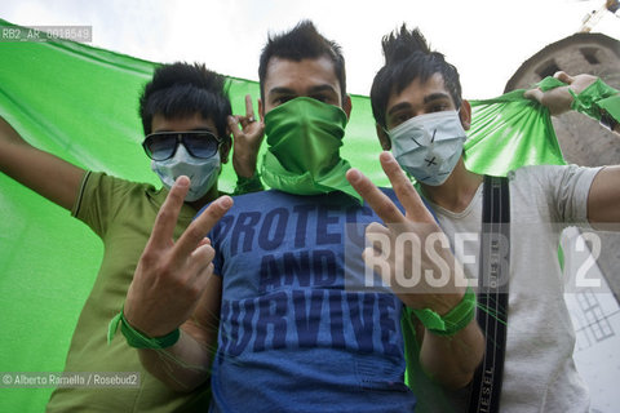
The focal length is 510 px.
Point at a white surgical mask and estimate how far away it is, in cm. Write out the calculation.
Pixel: (429, 146)
Edges: (401, 167), (460, 121)
Apparent size = sqrt((460 - 401)^2 + (167 - 121)^2) = 75 px
Actual size ≈ 14.3 cm
Depth = focal length * actual size / apparent size = 510 * 14.3 / 75 = 97.2 cm
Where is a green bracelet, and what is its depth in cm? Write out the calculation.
Pixel: (138, 336)
Edges: (107, 328), (173, 343)
Apparent size = sqrt((173 - 107)^2 + (343 - 328)^2) = 68 px
Actual size ≈ 8.6 cm
Depth = focal length * actual size / apparent size = 510 * 8.6 / 68 = 64.5 cm
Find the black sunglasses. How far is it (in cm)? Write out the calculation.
Pixel: (189, 141)
Edges: (142, 145), (221, 142)
Apparent size = sqrt((221 - 142)^2 + (145 - 142)^2) = 79 px
Actual size ≈ 15.4 cm
Depth = focal length * actual size / apparent size = 510 * 15.4 / 79 = 99.4 cm
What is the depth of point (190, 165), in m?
0.961
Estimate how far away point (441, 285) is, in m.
0.625
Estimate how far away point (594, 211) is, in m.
0.893
